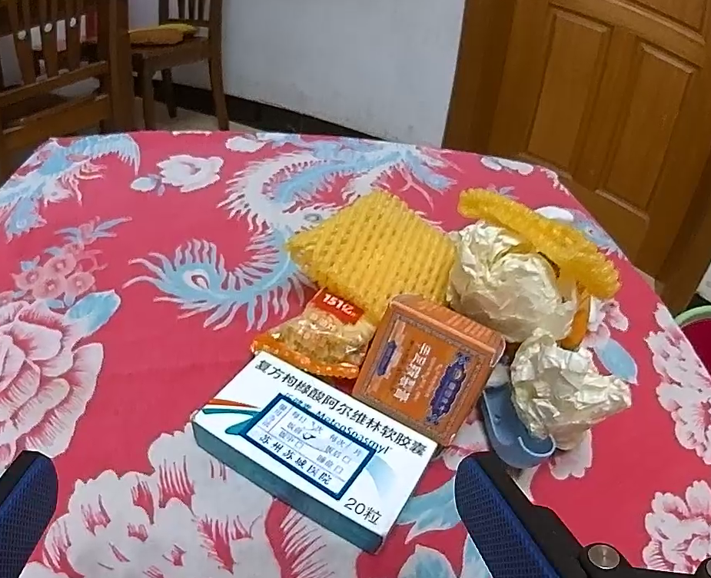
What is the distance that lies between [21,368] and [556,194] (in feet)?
1.63

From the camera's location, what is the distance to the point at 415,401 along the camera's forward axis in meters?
0.19

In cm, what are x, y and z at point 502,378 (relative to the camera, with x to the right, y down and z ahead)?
(7.6, 4.4, 23.0)

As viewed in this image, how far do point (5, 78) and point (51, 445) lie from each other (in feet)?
8.06

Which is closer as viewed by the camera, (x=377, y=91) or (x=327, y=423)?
(x=327, y=423)

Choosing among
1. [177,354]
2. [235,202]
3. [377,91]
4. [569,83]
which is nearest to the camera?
[177,354]

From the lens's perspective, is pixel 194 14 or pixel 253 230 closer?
pixel 253 230

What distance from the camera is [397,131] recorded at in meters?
1.65

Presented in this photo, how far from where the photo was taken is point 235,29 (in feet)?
5.71

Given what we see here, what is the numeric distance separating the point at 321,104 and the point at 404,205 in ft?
5.32

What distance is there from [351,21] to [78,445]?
1.68 m

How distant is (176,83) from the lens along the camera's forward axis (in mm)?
2014

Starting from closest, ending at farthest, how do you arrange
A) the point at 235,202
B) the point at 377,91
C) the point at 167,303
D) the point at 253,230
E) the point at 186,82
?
the point at 167,303 < the point at 253,230 < the point at 235,202 < the point at 377,91 < the point at 186,82

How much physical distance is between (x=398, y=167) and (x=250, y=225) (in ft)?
0.60

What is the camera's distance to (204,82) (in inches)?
76.20

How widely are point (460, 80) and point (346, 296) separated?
1.39 meters

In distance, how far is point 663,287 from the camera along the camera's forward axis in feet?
4.53

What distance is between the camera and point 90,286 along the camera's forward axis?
256 mm

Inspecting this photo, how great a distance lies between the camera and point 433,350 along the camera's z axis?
0.19m

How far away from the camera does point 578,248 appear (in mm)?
207

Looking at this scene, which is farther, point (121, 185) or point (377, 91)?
point (377, 91)

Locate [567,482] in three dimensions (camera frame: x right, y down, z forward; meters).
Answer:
(0.109, 0.091, 0.204)

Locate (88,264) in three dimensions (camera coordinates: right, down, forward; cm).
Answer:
(-17.1, -1.8, 27.1)
